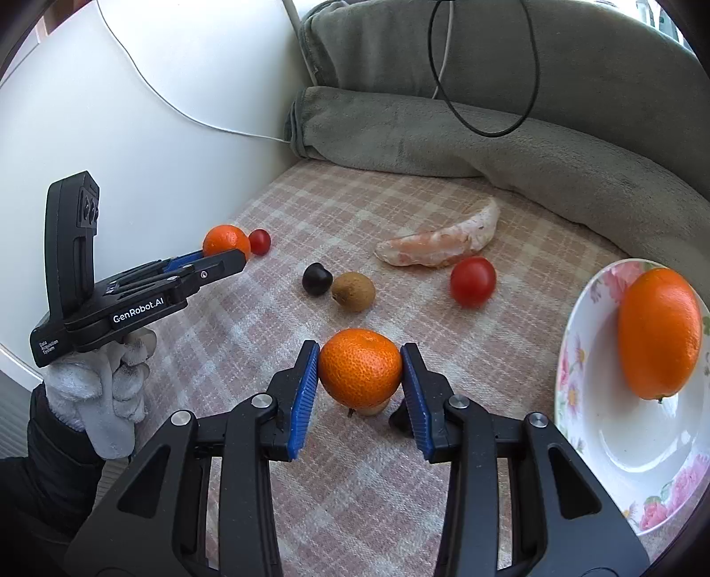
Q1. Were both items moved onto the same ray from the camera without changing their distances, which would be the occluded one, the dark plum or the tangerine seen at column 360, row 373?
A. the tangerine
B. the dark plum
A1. B

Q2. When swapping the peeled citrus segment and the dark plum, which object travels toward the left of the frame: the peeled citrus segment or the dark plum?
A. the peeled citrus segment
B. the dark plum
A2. A

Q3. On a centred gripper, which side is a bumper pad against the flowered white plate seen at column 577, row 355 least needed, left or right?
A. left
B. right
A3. A

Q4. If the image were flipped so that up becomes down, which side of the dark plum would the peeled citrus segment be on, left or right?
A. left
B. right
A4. B

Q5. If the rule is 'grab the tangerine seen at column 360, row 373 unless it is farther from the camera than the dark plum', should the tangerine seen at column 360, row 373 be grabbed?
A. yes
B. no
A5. A

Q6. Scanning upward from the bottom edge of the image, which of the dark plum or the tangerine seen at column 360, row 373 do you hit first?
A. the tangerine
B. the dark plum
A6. A

